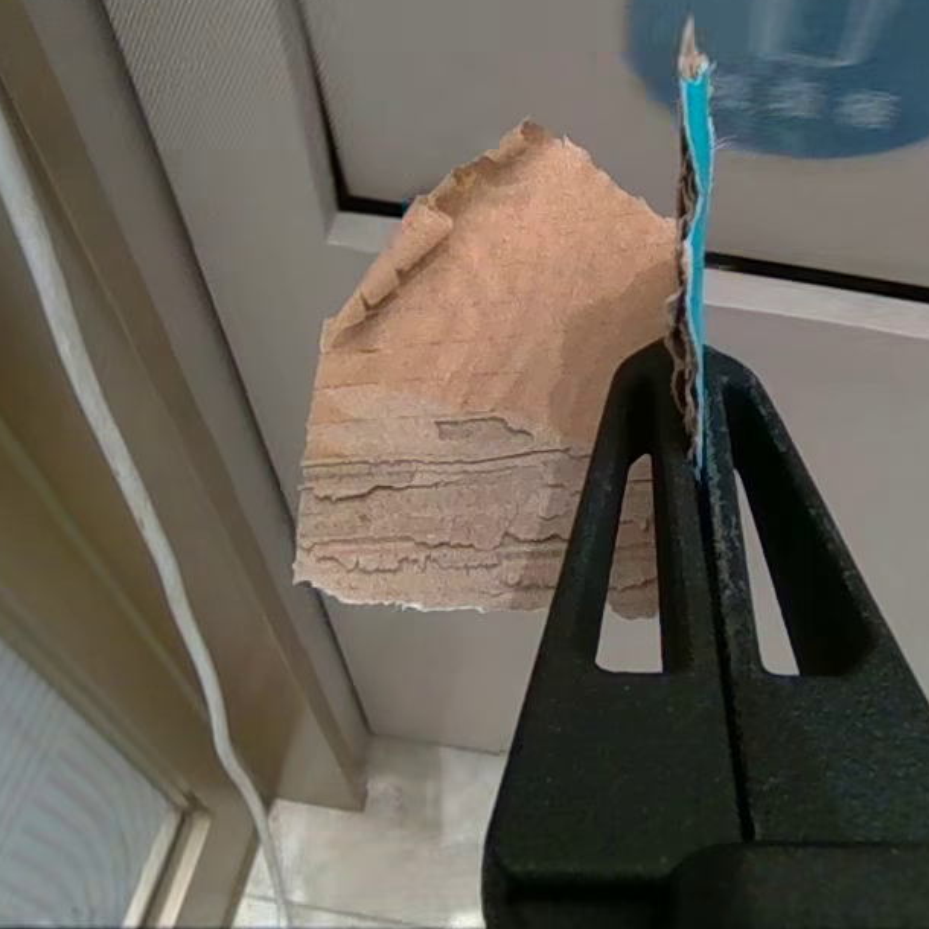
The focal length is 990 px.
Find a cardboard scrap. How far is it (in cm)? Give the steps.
Location: (512, 296)
Edge pixels: (376, 602), (574, 146)
Apparent size = √((574 − 376)² + (602 − 146)²) = 497 px
Physical size ≈ 7.7 cm
Distance from the camera = focal length × physical size ÷ apparent size = 990 × 7.7 ÷ 497 = 15.3 cm
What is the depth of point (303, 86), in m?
0.297
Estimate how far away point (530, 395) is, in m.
0.148
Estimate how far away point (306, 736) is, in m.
0.670
